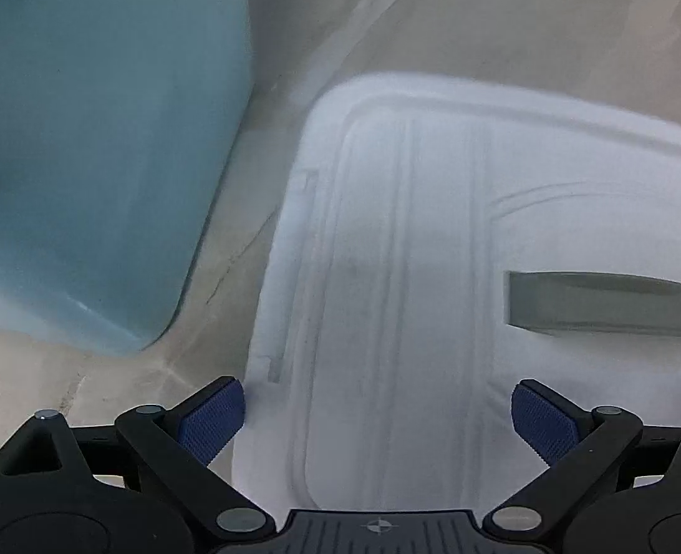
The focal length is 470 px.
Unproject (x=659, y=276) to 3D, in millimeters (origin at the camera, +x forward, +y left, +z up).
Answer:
(166, -134, 0)

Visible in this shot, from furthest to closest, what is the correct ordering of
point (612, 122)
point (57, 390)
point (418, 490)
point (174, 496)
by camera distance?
point (612, 122)
point (57, 390)
point (418, 490)
point (174, 496)

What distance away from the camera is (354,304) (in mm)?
163

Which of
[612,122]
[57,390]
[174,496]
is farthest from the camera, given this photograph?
[612,122]

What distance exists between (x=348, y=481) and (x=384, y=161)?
0.411ft

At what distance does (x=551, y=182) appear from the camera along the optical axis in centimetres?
18.7

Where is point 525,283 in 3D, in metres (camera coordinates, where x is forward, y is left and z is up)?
(0.166, -0.068, -0.002)

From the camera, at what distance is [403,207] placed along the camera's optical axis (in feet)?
0.594

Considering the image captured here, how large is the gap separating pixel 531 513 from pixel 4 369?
200 millimetres

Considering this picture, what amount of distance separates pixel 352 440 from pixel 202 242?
0.323 feet

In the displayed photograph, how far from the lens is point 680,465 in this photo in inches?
2.46

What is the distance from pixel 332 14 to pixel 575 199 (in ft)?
0.551

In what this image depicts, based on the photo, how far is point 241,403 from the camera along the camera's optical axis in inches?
5.40

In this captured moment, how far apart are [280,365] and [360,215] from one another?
6.5cm

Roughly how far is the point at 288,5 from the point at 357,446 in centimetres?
24.2

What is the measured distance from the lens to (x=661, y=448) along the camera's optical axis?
0.249 feet

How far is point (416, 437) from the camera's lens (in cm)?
14.4

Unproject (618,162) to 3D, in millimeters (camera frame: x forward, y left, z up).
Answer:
(190, -130, 55)

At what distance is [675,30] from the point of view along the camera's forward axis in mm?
244

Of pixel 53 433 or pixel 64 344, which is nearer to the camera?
pixel 53 433

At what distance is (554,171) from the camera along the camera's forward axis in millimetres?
189

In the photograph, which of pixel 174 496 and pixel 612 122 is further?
pixel 612 122

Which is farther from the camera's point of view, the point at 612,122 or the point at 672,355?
the point at 612,122
